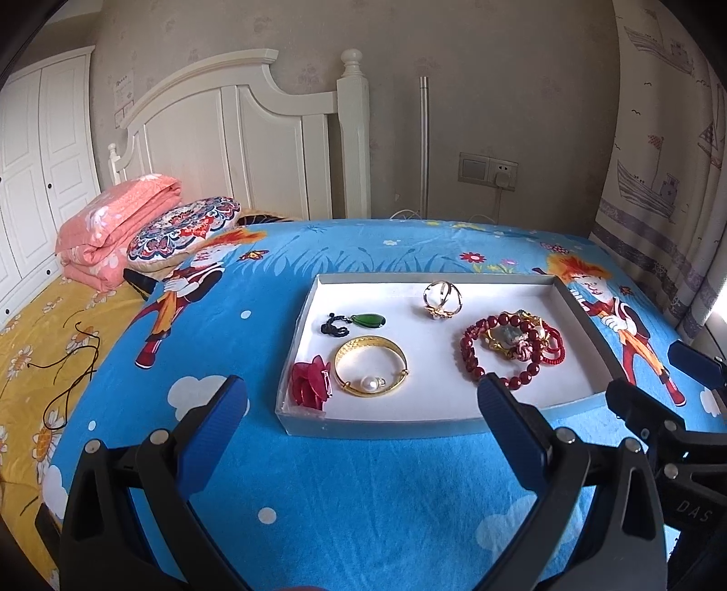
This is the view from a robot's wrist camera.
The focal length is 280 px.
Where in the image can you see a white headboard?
(236,137)

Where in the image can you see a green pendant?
(370,319)

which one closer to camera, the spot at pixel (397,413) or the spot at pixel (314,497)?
spot at pixel (314,497)

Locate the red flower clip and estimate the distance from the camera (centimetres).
(311,384), 17.7 cm

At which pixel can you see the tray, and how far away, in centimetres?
(377,430), 17.1 cm

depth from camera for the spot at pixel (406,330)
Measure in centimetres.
26.9

